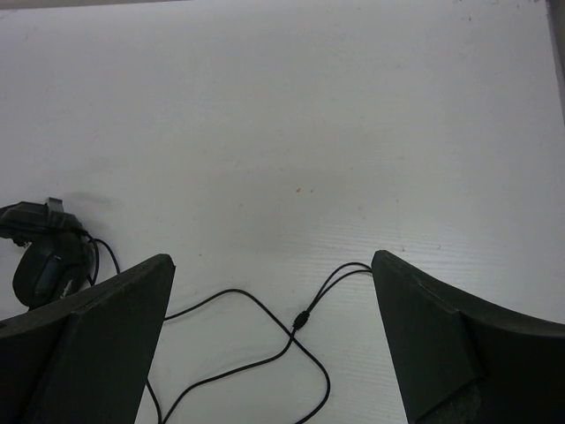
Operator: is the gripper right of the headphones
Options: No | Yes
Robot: Yes
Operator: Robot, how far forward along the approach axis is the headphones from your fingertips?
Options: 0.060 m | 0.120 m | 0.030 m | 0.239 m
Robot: 0.120 m
